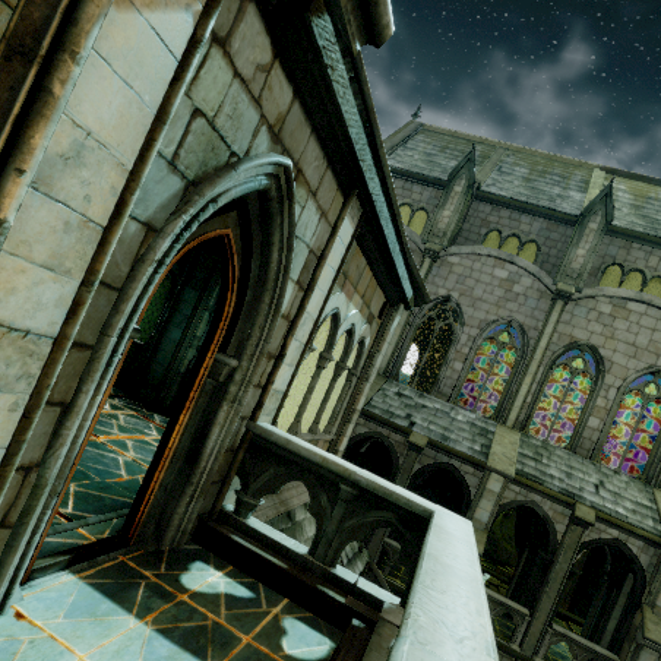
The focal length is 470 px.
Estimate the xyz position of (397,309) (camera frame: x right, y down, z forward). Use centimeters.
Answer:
(129, -37, 909)

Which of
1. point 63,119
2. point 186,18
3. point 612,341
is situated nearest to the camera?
point 63,119

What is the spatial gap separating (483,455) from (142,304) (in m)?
16.7

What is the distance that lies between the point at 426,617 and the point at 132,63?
8.63 feet

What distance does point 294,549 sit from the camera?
438 cm

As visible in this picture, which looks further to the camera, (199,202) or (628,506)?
(628,506)

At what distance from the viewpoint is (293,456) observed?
4.58 meters

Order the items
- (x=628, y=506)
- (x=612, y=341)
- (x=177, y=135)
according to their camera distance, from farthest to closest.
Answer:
1. (x=612, y=341)
2. (x=628, y=506)
3. (x=177, y=135)

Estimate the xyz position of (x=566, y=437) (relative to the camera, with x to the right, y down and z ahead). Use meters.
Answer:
(17.10, 7.89, 33.41)

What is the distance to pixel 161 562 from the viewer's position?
3.82 metres

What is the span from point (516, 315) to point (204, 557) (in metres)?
19.1

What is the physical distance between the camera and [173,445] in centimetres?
393

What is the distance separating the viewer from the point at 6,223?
1.83 m

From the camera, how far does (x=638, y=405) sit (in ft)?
107

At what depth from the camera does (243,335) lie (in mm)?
4272

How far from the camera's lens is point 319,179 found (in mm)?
4281

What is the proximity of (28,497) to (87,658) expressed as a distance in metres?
0.99

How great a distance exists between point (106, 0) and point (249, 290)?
242 centimetres

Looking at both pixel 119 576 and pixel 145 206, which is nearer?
pixel 145 206

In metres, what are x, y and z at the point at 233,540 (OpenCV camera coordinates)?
(-0.93, 2.01, 4.31)

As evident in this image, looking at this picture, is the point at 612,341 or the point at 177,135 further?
the point at 612,341

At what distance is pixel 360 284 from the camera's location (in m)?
6.89

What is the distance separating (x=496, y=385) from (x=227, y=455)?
3317 centimetres
